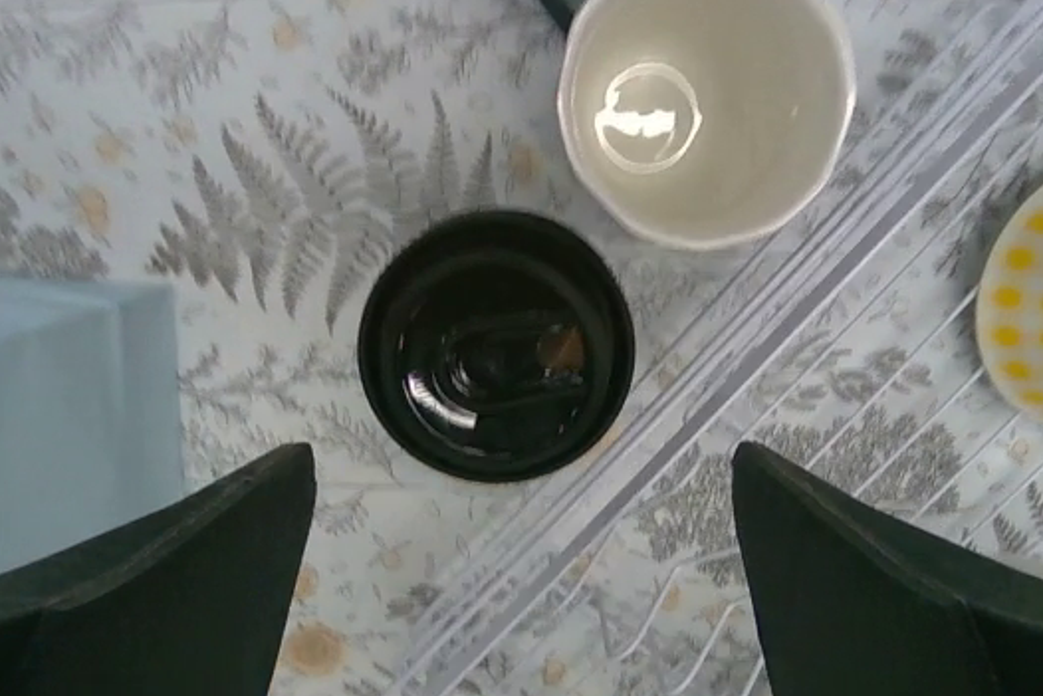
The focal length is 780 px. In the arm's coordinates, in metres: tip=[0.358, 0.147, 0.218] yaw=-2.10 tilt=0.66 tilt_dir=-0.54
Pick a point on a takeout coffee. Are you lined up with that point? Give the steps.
Takeout coffee: at (494, 344)
Spot straight below the gripper: (522, 360)
Offset right in the picture: about -0.009 m
Offset up in the picture: about 0.005 m
Picture right, in the arm's axes = (cos(yaw), sin(yaw)) = (cos(-2.10), sin(-2.10)) = (-0.505, -0.863)
Picture up, in the arm's axes = (-sin(yaw), cos(yaw)) = (0.863, -0.505)
Move = offset right * picture right + offset up * picture up = -0.009 * (-0.505, -0.863) + 0.005 * (0.863, -0.505) = (0.009, 0.005) m
Goal = tip + move = (0.358, 0.147) + (0.009, 0.005) = (0.367, 0.152) m
Length of the move = sqrt(0.009^2 + 0.005^2) = 0.010 m
Lined up (within 0.02 m)? 0.010 < 0.02, so yes
